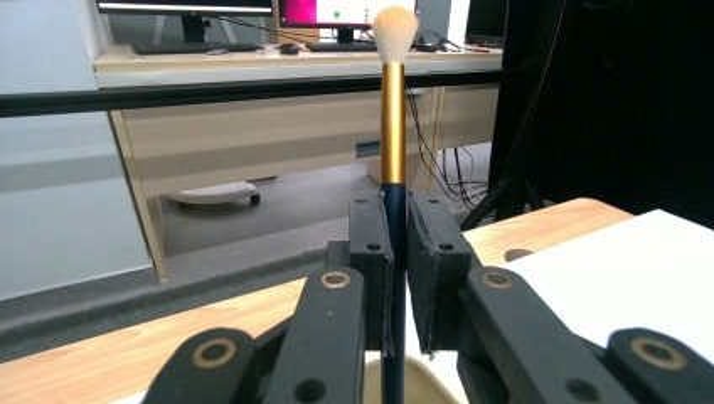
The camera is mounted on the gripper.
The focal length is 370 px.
Ranking the brush at x=391, y=127 and the surface at x=42, y=157 by distance from the camera, which comes out farther?
1. the brush at x=391, y=127
2. the surface at x=42, y=157

2. the surface at x=42, y=157

From the camera's point of view, which is nearer: the surface at x=438, y=172 or the surface at x=162, y=339?
1. the surface at x=438, y=172
2. the surface at x=162, y=339

2. the surface at x=162, y=339

Report the depth difference of the surface at x=295, y=281 with respect to the surface at x=472, y=318.
1. 71.1 cm
2. 33.4 cm

2. 33.4 cm

depth of the surface at x=319, y=174
1. 391.2 cm
2. 682.9 cm
3. 1191.8 cm
4. 224.2 cm

4. 224.2 cm

At what distance from the camera does the surface at x=475, y=56 appear?
1. 308.6 cm
2. 638.0 cm
3. 149.2 cm

3. 149.2 cm

Kindly provide the distance between the brush at x=391, y=127 and the surface at x=438, y=172.
1. 257.9 cm
2. 170.4 cm
3. 112.6 cm

2. 170.4 cm

